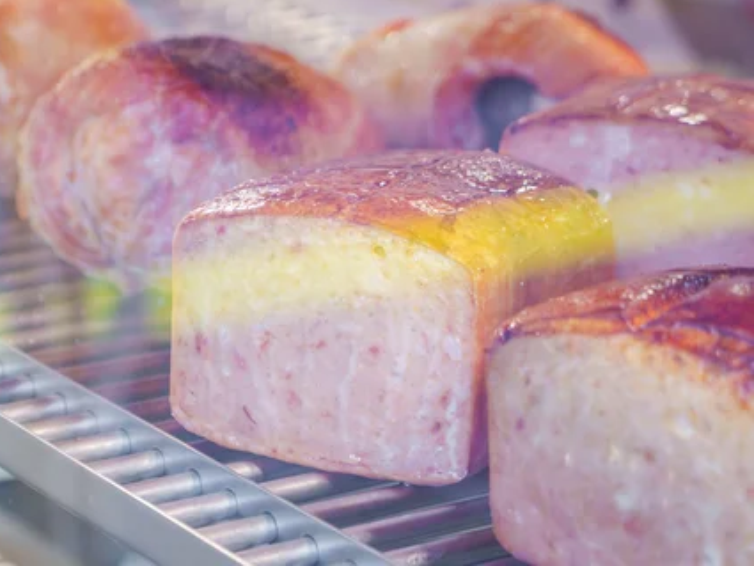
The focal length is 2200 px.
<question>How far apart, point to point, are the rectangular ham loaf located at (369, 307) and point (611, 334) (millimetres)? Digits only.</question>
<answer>98</answer>
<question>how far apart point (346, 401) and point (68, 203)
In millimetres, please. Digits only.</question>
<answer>212</answer>
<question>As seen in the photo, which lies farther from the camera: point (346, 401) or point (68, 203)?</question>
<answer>point (68, 203)</answer>
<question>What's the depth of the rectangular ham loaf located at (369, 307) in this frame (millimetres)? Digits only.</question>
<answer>745</answer>
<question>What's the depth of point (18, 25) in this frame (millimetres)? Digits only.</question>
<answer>1023</answer>
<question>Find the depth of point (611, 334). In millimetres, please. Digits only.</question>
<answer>676</answer>
